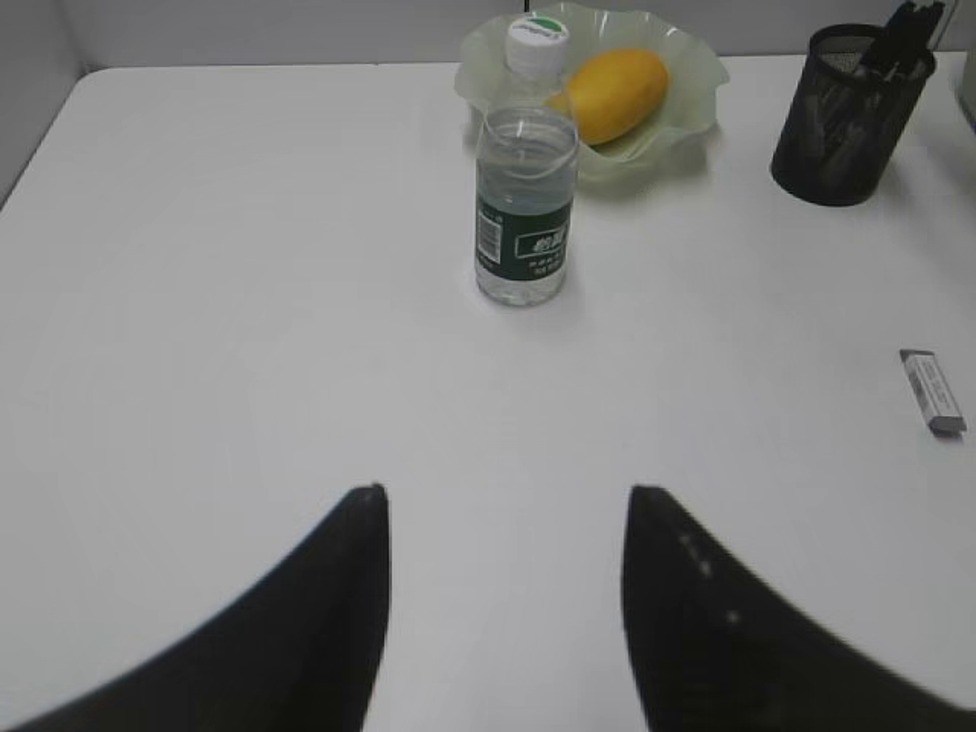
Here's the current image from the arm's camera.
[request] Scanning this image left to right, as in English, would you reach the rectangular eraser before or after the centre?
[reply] after
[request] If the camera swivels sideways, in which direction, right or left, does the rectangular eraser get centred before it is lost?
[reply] right
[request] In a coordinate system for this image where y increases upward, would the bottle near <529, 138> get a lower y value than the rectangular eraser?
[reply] no
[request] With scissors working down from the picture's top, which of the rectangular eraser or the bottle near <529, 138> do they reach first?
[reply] the bottle
